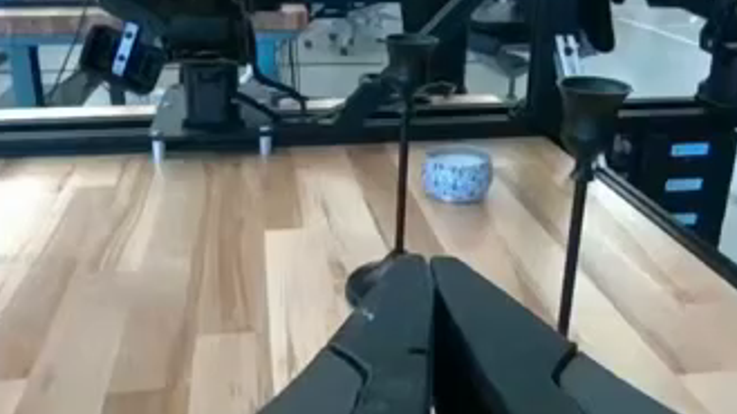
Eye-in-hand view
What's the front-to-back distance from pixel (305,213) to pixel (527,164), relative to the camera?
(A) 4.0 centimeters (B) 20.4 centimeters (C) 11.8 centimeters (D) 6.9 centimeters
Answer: (C) 11.8 centimeters
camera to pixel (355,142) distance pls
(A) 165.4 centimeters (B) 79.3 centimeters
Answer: (B) 79.3 centimeters
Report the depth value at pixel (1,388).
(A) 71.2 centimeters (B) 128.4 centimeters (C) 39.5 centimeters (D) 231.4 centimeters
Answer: (C) 39.5 centimeters
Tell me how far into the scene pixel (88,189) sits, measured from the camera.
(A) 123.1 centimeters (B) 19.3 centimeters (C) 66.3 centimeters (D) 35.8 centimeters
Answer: (C) 66.3 centimeters
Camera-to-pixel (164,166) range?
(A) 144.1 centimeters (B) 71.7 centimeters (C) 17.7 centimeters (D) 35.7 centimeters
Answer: (B) 71.7 centimeters
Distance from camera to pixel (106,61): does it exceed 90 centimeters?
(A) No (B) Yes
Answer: (A) No
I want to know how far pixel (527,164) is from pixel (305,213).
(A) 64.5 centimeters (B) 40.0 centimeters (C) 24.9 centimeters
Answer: (C) 24.9 centimeters
